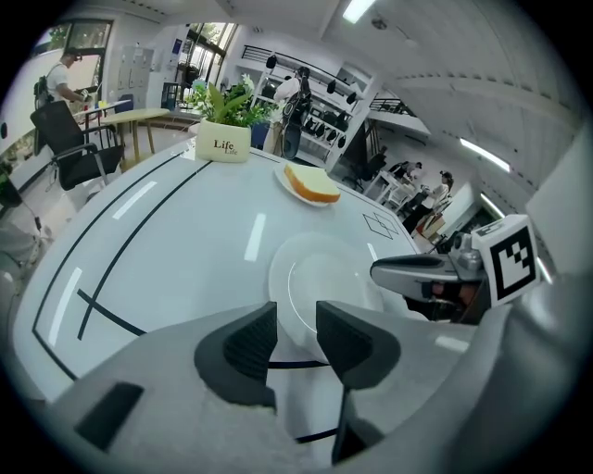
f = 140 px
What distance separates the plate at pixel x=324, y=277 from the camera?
6.7 inches.
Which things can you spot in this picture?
There are white plates, a slice of bread, a potted plant, a table with black lines, a black chair, gripper jaws and several people.
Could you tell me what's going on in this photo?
A gripper is held over a white plate on a white table, with bread and a potted plant farther back and people standing around a large, bright room.
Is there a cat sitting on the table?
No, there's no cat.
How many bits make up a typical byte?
Eight bits.
